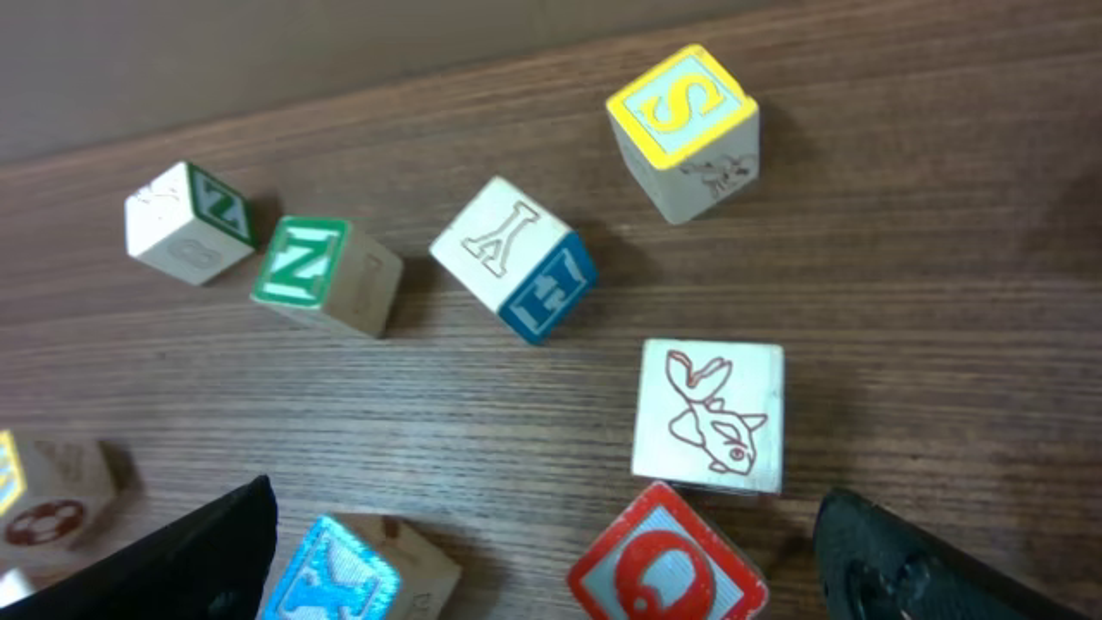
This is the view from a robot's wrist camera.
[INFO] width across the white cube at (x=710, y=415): 2.9cm
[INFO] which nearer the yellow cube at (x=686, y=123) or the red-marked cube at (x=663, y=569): the red-marked cube
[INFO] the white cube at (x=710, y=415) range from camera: 11.6cm
